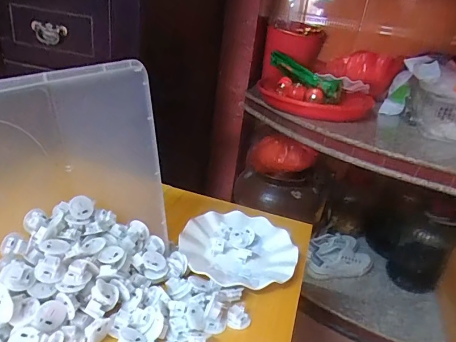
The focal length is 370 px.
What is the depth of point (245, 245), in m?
0.58
